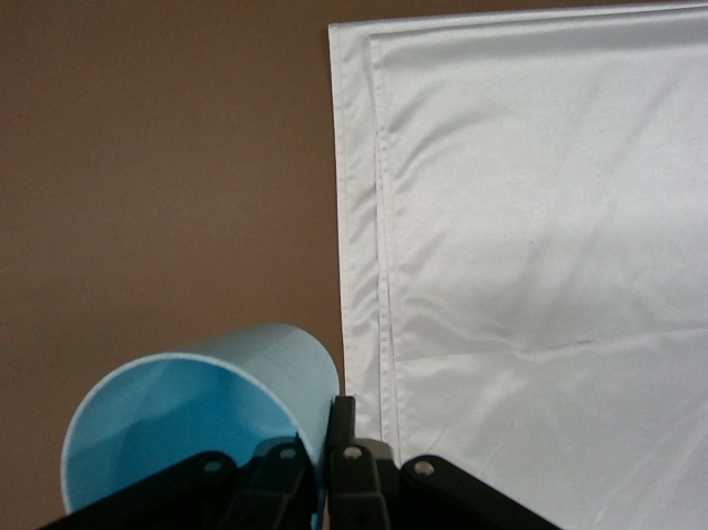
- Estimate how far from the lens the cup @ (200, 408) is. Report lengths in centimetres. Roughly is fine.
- Roughly 19 cm
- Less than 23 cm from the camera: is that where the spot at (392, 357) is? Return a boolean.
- False
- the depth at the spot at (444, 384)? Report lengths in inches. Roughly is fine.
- Roughly 20 in
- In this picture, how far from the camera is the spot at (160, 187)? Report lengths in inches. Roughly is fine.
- Roughly 19 in
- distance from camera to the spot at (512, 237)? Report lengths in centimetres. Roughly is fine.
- Roughly 48 cm
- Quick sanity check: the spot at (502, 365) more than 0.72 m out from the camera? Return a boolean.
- False
